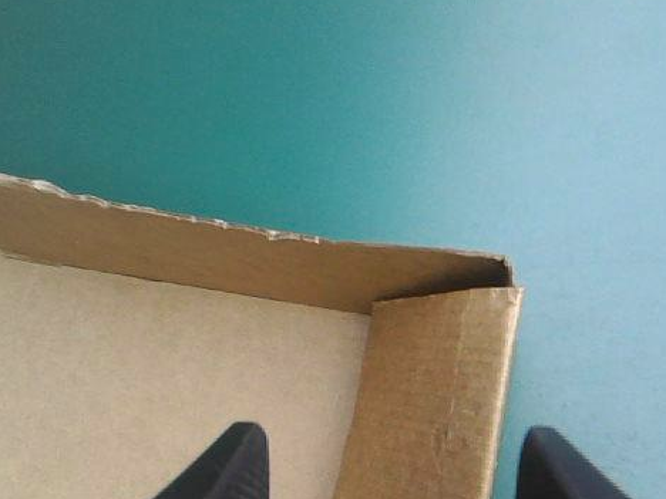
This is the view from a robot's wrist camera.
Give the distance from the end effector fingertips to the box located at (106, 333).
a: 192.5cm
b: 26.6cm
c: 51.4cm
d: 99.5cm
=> b
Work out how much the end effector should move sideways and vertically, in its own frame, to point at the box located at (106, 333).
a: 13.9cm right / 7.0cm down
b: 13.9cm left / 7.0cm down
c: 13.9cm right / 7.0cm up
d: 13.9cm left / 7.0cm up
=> b
